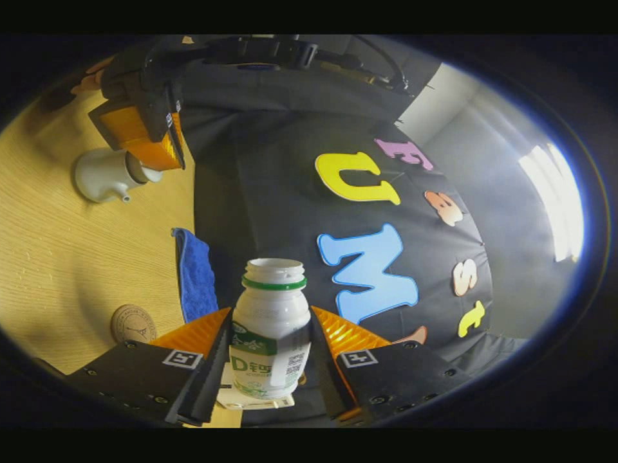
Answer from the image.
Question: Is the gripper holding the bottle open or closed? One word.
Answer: Closed

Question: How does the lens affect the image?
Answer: Fisheye distortion with dark edges

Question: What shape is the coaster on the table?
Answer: Round and flat

Question: In this picture, how far from the camera is the round coaster located at 132,323?
Answer: 154 millimeters

Question: Tell me which of the point at 282,249 and the point at 281,139 is more distant from the lens.
Answer: the point at 281,139

Question: Give the 3D distance separating the round coaster located at 132,323 and the point at 282,249.
Answer: 452 millimeters

Question: Could you estimate how far the point at 311,152 is from the camera?
Answer: 816 millimeters

